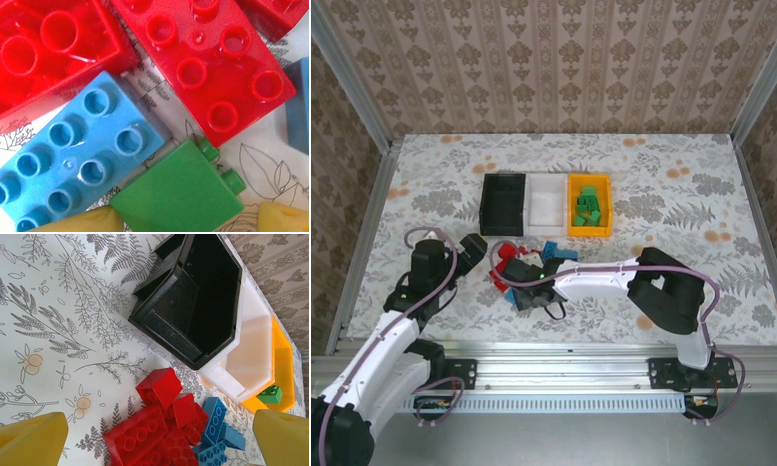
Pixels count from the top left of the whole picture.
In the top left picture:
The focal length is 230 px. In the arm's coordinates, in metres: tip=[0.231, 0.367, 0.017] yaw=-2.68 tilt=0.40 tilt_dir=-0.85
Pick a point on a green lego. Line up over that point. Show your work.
Green lego: at (177, 205)
Going straight down, the gripper lands at: (190, 213)
Offset right in the picture ≈ -0.004 m
Offset up in the picture ≈ 0.008 m
Picture right, in the arm's axes = (cos(yaw), sin(yaw)) = (cos(-2.68), sin(-2.68)) = (-0.895, -0.445)
Picture up, in the arm's axes = (-sin(yaw), cos(yaw)) = (0.445, -0.895)
Move = offset right * picture right + offset up * picture up = -0.004 * (-0.895, -0.445) + 0.008 * (0.445, -0.895) = (0.007, -0.005) m
Goal = tip + move = (0.231, 0.367) + (0.007, -0.005) = (0.238, 0.362) m
Length of the move = sqrt(0.007^2 + (-0.005)^2) = 0.009 m
Lined up before moving (within 0.02 m)? 0.009 < 0.02, so yes
